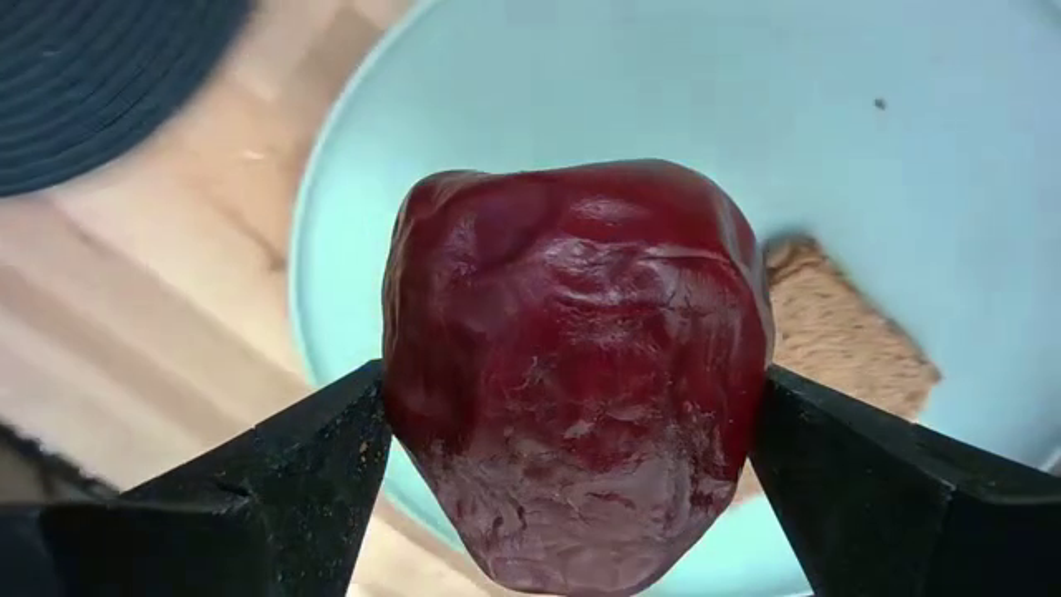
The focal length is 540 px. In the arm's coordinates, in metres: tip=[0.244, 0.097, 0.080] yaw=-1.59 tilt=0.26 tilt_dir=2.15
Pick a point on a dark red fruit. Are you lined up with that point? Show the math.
Dark red fruit: pixel (579, 373)
Going straight down, the gripper lands at: (578, 388)
Gap right in the picture ≈ 0.002 m
Gap up in the picture ≈ 0.020 m
Picture right, in the arm's axes = (cos(yaw), sin(yaw)) = (cos(-1.59), sin(-1.59)) = (-0.019, -1.000)
Picture up, in the arm's axes = (-sin(yaw), cos(yaw)) = (1.000, -0.019)
Move = gap right × picture right + gap up × picture up = 0.002 × (-0.019, -1.000) + 0.020 × (1.000, -0.019) = (0.020, -0.002) m
Target = tip + move = (0.244, 0.097) + (0.020, -0.002) = (0.264, 0.095) m
Distance to move = √(0.020² + (-0.002)²) = 0.02010 m
Lined up (within 0.02 m)? 0.02010 ≥ 0.02, so no
